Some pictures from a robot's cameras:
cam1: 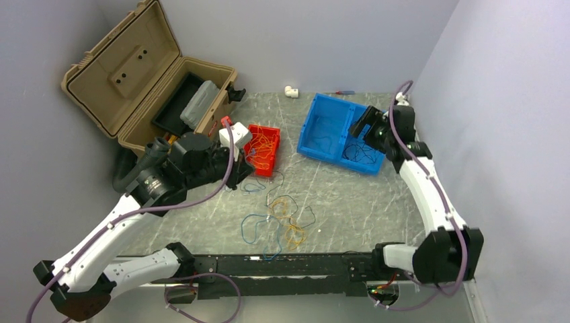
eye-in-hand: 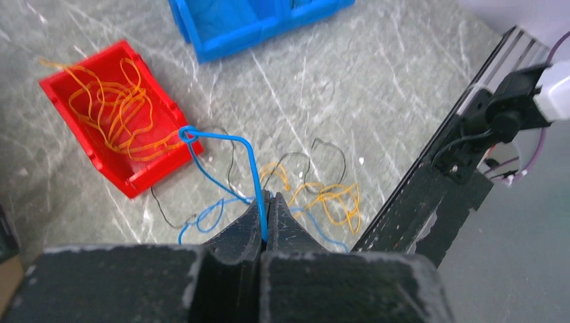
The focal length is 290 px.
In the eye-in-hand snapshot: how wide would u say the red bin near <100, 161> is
11.9 centimeters
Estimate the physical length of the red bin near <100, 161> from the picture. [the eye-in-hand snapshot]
18.4 centimeters
